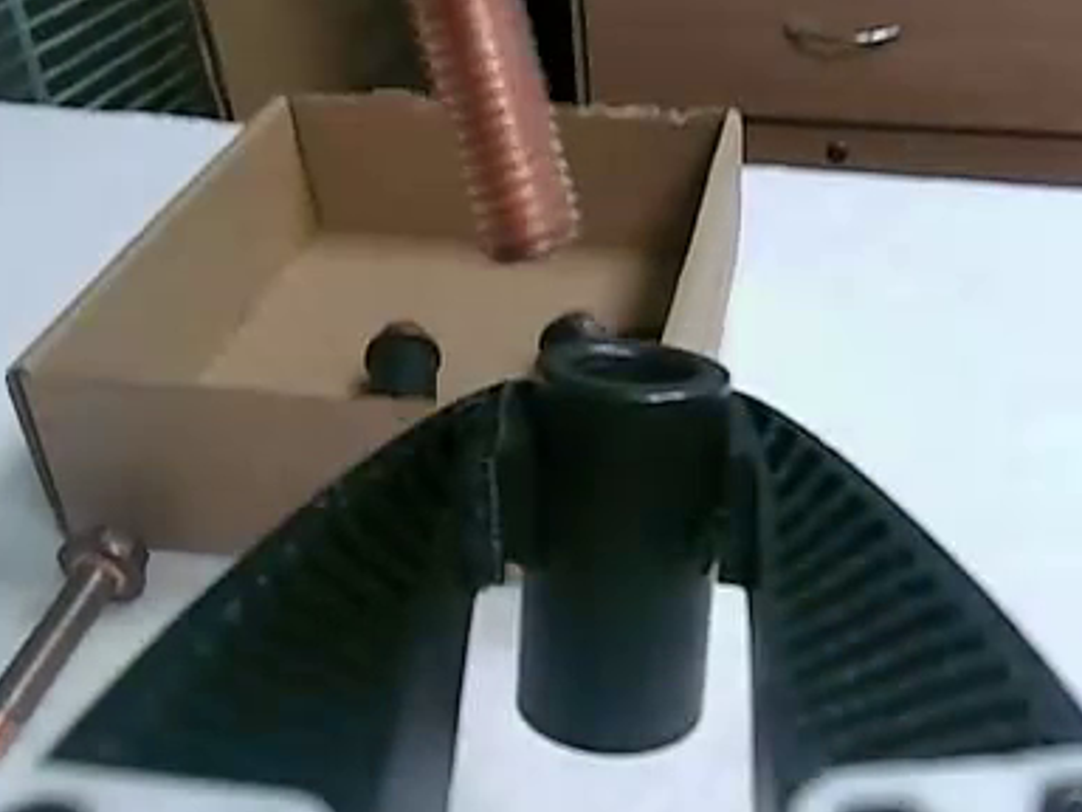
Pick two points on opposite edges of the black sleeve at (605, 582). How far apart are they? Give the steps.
True size: about 4.2 cm
Opposite edges: (586, 752), (633, 340)
Size in the image = sqrt((633 - 586)^2 + (752 - 340)^2) = 415 px
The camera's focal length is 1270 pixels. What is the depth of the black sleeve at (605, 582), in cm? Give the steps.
Distance = focal length * true size / size in the image = 1270 * 4.2 / 415 = 12.9 cm
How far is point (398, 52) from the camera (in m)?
1.489
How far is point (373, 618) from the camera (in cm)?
9.5
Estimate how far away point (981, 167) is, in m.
1.216
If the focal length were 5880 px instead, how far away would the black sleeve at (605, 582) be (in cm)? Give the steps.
Distance = focal length * true size / size in the image = 5880 * 4.2 / 415 = 59.5 cm
